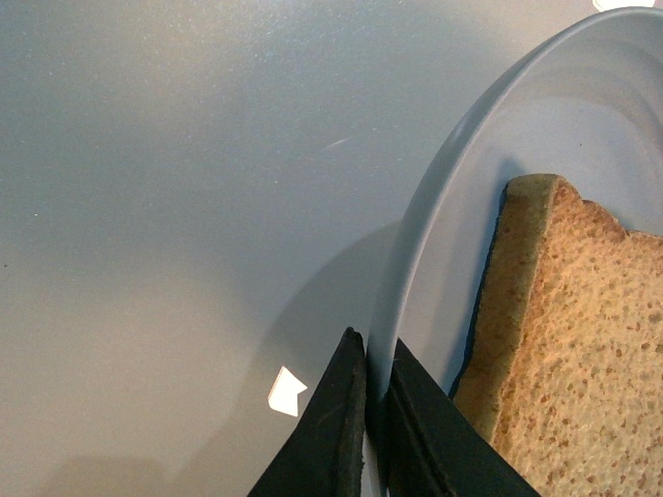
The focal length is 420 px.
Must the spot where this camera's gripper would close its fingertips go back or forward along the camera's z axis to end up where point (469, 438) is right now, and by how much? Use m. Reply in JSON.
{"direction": "back", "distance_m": 0.032}

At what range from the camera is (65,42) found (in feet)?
0.501

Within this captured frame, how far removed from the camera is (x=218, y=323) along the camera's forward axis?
0.174 meters

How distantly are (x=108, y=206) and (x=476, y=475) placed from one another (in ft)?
0.508

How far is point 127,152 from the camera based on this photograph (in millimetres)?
161

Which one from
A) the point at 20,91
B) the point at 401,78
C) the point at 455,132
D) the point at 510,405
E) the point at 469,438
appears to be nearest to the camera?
the point at 469,438

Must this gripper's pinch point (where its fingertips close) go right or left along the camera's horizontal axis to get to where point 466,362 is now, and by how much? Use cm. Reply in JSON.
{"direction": "right", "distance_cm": 3.2}

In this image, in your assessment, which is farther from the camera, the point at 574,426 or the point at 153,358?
the point at 153,358

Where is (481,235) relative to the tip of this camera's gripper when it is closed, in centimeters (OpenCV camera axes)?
(3.7, -2.7, 2.6)

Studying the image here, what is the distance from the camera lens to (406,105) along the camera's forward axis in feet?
0.642

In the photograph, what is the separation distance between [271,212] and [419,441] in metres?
0.128

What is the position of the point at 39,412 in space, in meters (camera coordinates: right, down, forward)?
(-0.109, 0.059, 0.153)

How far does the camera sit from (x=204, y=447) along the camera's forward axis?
0.566ft

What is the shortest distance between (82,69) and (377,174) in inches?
4.95

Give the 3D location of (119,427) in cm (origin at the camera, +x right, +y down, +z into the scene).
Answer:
(-8.3, 6.8, 16.2)

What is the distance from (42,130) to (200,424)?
12.9 cm

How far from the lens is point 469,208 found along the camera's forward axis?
0.122 m

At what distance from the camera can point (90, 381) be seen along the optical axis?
159mm

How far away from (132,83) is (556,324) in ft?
0.570

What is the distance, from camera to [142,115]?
0.533 feet

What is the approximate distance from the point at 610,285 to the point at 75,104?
0.202m

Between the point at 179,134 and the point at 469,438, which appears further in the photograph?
the point at 179,134

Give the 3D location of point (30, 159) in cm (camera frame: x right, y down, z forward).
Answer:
(-11.0, -3.5, 15.0)

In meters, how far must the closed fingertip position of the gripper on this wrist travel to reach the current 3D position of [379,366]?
0.018

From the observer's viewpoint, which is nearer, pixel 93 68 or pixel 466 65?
pixel 93 68

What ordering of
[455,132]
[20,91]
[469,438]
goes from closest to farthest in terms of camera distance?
[469,438], [455,132], [20,91]

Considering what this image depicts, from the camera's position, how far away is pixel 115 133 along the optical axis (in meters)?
0.160
